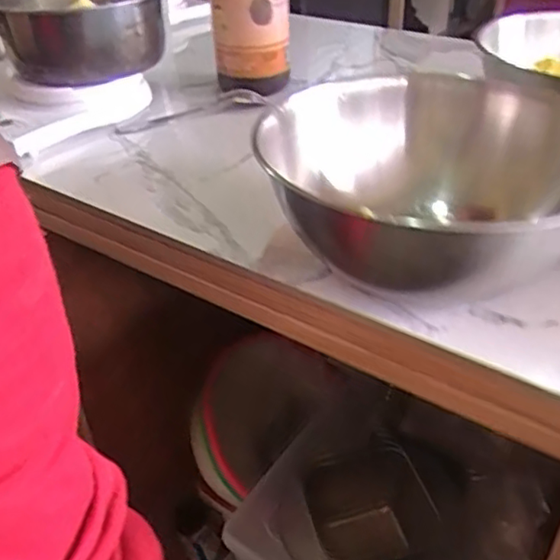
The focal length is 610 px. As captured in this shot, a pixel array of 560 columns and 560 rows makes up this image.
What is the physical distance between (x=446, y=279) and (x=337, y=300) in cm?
8.2

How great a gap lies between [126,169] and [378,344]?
0.298m

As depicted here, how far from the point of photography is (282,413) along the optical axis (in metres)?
0.885

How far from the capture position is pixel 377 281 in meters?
0.353

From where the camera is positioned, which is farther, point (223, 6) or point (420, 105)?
point (223, 6)

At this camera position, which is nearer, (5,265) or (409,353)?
(5,265)

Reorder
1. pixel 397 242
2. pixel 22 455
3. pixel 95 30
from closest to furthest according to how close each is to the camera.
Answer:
pixel 22 455
pixel 397 242
pixel 95 30

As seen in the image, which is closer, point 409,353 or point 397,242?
point 397,242

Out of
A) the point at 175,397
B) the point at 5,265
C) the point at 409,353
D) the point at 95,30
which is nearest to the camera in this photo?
the point at 5,265

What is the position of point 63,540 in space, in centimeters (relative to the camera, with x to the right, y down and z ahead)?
(-9.4, 11.4, 26.8)

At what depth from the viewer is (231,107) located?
0.631 m

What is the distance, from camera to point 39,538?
0.843ft

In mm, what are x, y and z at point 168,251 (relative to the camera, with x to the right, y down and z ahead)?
(-84, -21, 460)

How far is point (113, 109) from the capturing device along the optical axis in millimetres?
677

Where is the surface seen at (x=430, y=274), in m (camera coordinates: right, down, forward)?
(0.082, -0.003, 0.328)

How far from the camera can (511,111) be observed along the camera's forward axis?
417 millimetres

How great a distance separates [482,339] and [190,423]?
50.7cm

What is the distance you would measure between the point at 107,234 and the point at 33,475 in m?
0.283

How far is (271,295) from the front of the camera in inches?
16.25

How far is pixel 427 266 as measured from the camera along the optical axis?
0.324 m

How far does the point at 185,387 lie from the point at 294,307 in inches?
15.14

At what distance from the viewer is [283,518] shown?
0.612 m

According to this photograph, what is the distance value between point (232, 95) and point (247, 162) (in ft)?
0.469
